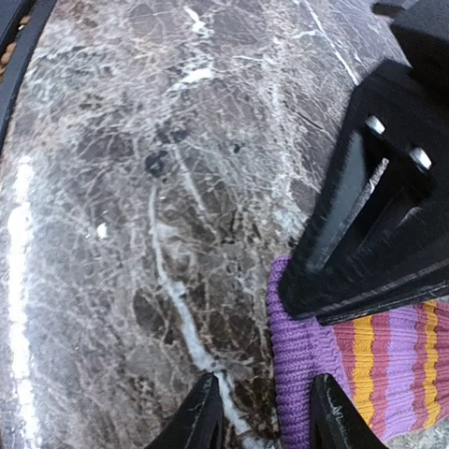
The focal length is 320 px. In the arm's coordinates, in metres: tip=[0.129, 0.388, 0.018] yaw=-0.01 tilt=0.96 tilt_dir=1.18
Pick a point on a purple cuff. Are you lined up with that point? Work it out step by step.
Purple cuff: pixel (306, 348)
Spot straight below the gripper: (252, 385)
Offset right in the image ≈ 0.015 m
Offset up in the image ≈ 0.013 m
Image right, in the arm's axes = (cos(yaw), sin(yaw)) = (cos(-0.01), sin(-0.01)) = (1.000, -0.010)
Image up, in the arm's axes = (-sin(yaw), cos(yaw)) = (0.010, 1.000)
Move = offset right * image right + offset up * image up = 0.015 * (1.000, -0.010) + 0.013 * (0.010, 1.000) = (0.015, 0.013) m
New position = tip + move = (0.129, 0.388) + (0.015, 0.013) = (0.144, 0.401) m
Length of the move = sqrt(0.015^2 + 0.013^2) = 0.01985 m
Lined up (within 0.02 m)? 0.01985 < 0.02, so yes
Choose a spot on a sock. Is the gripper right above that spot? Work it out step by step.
Sock: pixel (427, 362)
Spot straight below the gripper: (252, 385)
Offset right in the image ≈ 0.092 m
Offset up in the image ≈ 0.002 m
Image right, in the arm's axes = (cos(yaw), sin(yaw)) = (cos(-0.01), sin(-0.01)) = (1.000, -0.010)
Image up, in the arm's axes = (-sin(yaw), cos(yaw)) = (0.010, 1.000)
Move = offset right * image right + offset up * image up = 0.092 * (1.000, -0.010) + 0.002 * (0.010, 1.000) = (0.092, 0.001) m
New position = tip + move = (0.129, 0.388) + (0.092, 0.001) = (0.221, 0.389) m
Length of the move = sqrt(0.092^2 + 0.001^2) = 0.092 m
Lined up (within 0.02 m)? 0.092 >= 0.02, so no
